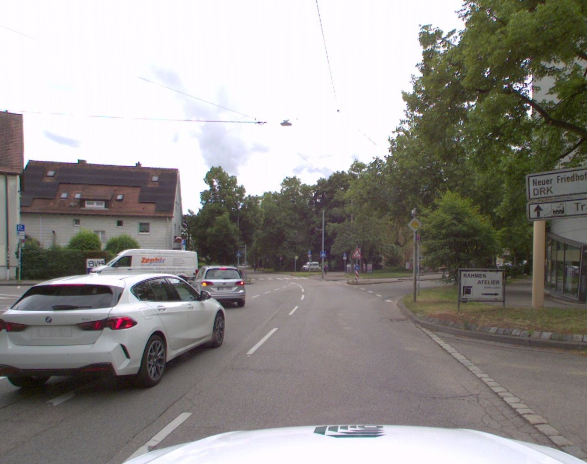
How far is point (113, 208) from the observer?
45318mm

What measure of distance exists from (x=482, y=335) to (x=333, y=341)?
2.96 meters

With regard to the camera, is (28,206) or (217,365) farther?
(28,206)

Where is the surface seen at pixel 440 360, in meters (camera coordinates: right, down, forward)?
(2.39, 2.04, 6.44)

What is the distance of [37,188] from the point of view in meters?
45.8

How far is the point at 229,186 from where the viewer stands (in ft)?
174

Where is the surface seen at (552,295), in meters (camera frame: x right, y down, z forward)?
(14.86, 3.53, 22.41)

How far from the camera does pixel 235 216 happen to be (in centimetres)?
5216

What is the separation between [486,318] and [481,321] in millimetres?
382

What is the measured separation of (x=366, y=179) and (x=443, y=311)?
16.4m

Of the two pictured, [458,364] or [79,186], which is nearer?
[458,364]

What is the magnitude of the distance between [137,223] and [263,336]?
39.2 meters

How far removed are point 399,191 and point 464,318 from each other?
1911 cm

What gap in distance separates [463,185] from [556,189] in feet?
54.2

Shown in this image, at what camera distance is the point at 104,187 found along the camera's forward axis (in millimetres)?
47190

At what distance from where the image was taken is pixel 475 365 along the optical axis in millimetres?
5849

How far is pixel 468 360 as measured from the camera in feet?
20.4

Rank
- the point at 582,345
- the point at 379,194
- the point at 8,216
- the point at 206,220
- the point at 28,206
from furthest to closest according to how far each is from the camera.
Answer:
the point at 206,220 → the point at 28,206 → the point at 8,216 → the point at 379,194 → the point at 582,345

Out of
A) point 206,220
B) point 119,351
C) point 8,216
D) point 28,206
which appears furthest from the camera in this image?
point 206,220

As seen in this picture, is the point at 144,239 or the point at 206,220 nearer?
the point at 144,239

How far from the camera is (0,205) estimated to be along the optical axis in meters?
30.4

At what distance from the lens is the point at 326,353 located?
7.27 m

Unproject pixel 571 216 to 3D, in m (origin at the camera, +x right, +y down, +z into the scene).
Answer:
(4.98, -0.27, 7.04)
